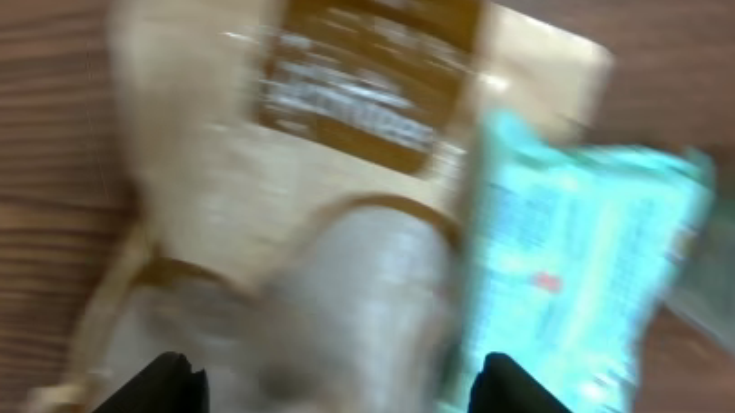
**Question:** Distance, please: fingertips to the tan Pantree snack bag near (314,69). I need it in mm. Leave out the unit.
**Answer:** 104

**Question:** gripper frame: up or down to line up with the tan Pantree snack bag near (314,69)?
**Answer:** up

